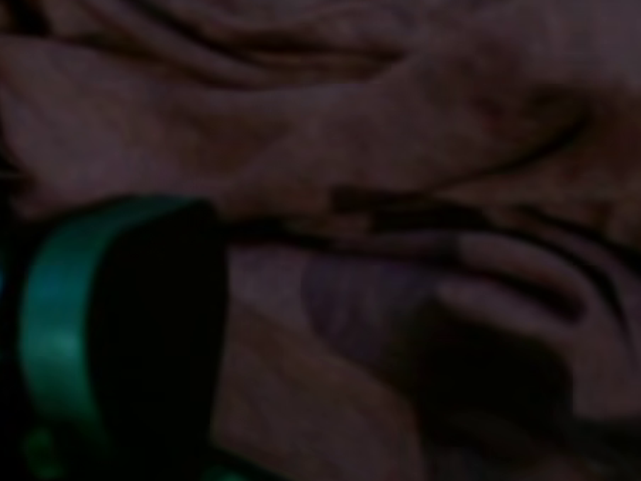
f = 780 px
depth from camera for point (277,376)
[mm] 176 millimeters
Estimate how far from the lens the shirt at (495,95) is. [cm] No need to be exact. 11 centimeters
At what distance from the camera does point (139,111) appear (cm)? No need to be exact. 18 centimeters
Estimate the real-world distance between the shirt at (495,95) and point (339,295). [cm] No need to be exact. 5 centimeters
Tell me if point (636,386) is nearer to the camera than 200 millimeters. yep
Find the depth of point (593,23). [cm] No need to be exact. 10 centimeters
